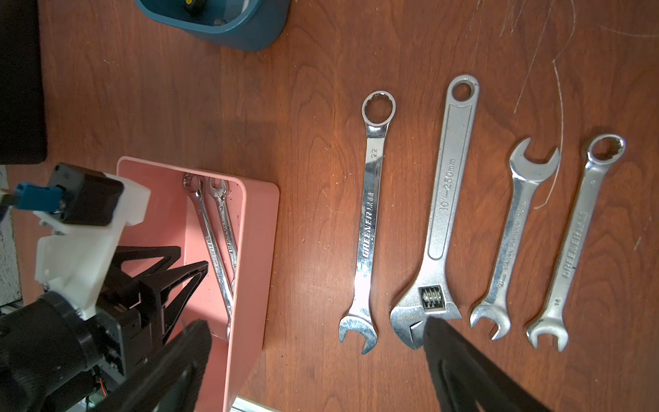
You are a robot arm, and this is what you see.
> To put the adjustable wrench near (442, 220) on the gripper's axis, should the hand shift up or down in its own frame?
down
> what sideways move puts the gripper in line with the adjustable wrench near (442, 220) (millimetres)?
111 millimetres right
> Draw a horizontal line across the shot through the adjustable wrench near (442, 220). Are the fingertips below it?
yes
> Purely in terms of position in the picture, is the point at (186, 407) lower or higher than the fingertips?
lower
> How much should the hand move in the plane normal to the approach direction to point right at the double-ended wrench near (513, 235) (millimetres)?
170 millimetres right, 27 millimetres down
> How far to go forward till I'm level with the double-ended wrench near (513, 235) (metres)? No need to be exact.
0.11 metres
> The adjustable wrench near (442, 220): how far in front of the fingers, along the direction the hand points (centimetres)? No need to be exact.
13 centimetres
